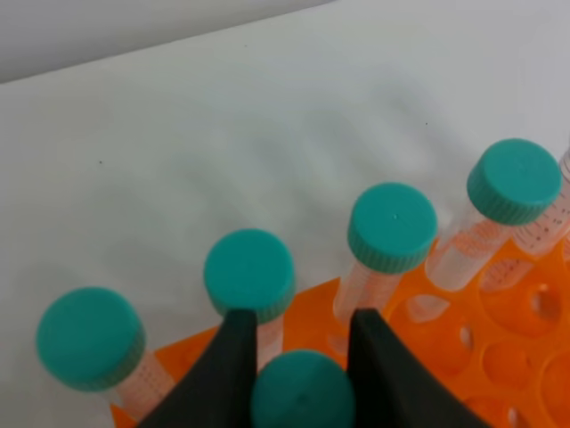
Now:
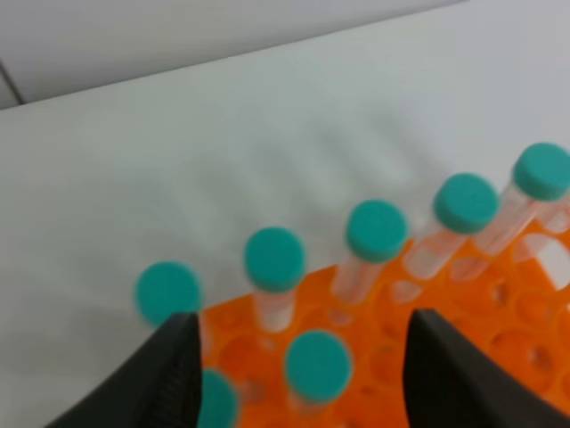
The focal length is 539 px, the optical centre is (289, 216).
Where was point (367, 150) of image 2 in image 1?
[371, 137]
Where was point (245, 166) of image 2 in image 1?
[226, 162]
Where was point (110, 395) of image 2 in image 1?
on the gripper
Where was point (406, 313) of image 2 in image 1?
[429, 336]
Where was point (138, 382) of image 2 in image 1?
on the gripper
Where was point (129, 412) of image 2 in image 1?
on the gripper
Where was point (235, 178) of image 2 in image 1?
[214, 178]
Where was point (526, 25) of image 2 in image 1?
out of view
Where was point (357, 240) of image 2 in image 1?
[364, 241]
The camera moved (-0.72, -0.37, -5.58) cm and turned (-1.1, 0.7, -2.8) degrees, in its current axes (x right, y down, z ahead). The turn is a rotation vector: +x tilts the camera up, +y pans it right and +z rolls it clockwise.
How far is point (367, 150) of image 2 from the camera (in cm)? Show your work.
In image 1: (371, 137)
Lens distortion: small
With the camera's turn undone = (371, 137) rotated by (1.1, -0.7, 2.8) degrees = (369, 131)
Shift in y = 131 - 150 = -19 px
Pixels from centre = 131 - 216 = -85 px
Depth = (focal length × move down - pixels from centre × move ahead) / shift = (539 × (-0.37) - (-85) × (-5.58)) / (-19) = (-199.43 - 474.3) / (-19) = -673.73 / (-19) = 35.5 cm
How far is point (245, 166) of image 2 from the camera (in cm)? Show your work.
In image 1: (226, 162)
Lens distortion: small
With the camera's turn undone = (226, 162) rotated by (1.1, -0.7, 2.8) degrees = (222, 148)
Shift in x = 222 - 245 = -23 px
Pixels from centre = 222 - 289 = -67 px
Depth = (focal length × move right - pixels from centre × move ahead) / shift = (539 × (-0.72) - (-67) × (-5.58)) / (-23) = (-388.08 - 373.86) / (-23) = -761.94 / (-23) = 33.1 cm
